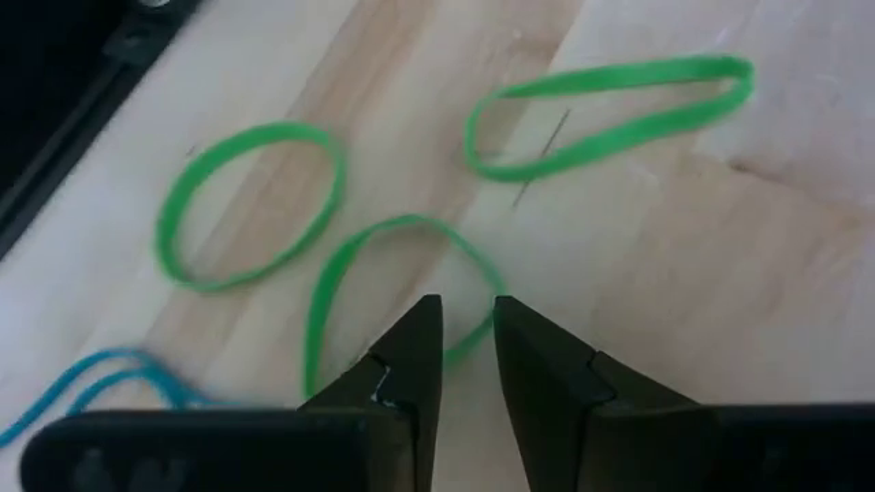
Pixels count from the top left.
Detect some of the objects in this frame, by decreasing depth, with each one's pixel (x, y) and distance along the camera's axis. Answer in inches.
- green rubber band: [171, 212], 5.8 in
- green rubber band: [335, 268], 5.0 in
- blue rubber band: [177, 392], 4.9 in
- green rubber band: [697, 115], 4.8 in

